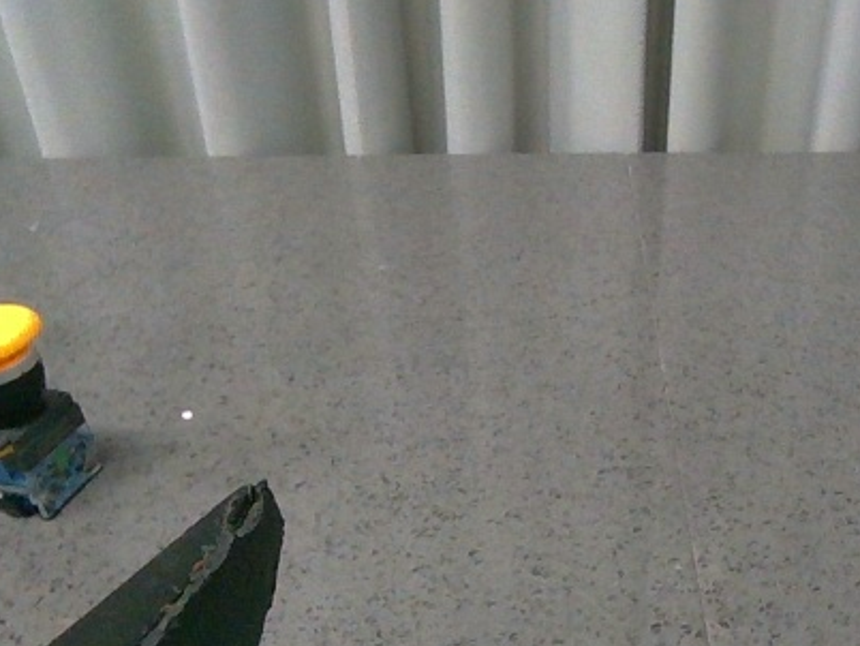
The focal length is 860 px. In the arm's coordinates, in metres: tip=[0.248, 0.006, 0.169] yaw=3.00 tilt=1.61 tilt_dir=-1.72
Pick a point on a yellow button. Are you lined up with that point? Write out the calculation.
Yellow button: pixel (1, 411)
Going straight down, the gripper lands: below the image
Gap right in the image ≈ -0.203 m
Gap up in the image ≈ 0.177 m
Image right, in the arm's axes = (cos(yaw), sin(yaw)) = (cos(3.00), sin(3.00)) = (-0.990, 0.141)
Image up, in the arm's axes = (-sin(yaw), cos(yaw)) = (-0.141, -0.990)
Move = gap right × image right + gap up × image up = -0.203 × (-0.990, 0.141) + 0.177 × (-0.141, -0.990) = (0.176, -0.204) m
Target = tip + move = (0.248, 0.006) + (0.176, -0.204) = (0.424, -0.198) m
Distance to move = √(0.176² + (-0.204)²) = 0.269 m
Lined up (within 0.02 m)? 0.269 ≥ 0.02, so no
